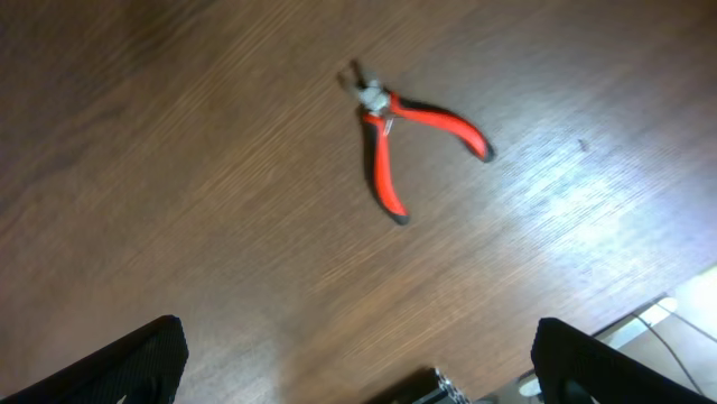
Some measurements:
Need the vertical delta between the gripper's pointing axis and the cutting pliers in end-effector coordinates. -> 3.0 centimeters up
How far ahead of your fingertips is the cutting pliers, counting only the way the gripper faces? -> ~16.3 centimeters
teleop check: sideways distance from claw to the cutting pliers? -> 1.9 centimeters to the right
